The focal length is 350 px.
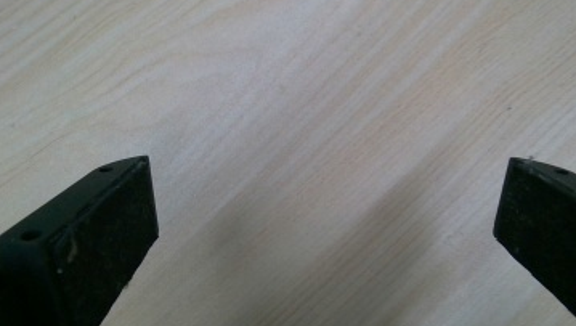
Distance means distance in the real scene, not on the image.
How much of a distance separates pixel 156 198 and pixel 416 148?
96 millimetres

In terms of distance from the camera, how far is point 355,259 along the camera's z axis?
0.119 m

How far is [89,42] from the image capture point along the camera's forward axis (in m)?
0.140

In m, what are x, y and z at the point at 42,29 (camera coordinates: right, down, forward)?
(-0.098, -0.053, 0.143)

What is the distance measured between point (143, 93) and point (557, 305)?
165 mm

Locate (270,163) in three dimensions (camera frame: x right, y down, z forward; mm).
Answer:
(-6, 0, 127)

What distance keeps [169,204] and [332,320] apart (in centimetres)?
7.0

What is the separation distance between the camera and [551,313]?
11.2cm

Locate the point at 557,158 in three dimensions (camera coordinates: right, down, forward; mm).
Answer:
(98, -2, 121)

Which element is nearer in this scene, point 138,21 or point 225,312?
point 225,312

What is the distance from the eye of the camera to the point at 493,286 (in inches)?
4.50

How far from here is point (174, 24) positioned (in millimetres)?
140

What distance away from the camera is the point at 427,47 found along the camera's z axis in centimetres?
13.2

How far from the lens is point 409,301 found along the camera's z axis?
11.5 cm

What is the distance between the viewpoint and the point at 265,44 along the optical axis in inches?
5.35

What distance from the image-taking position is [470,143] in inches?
4.88

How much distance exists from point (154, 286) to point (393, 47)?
12.3 cm

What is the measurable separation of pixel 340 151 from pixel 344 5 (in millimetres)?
59
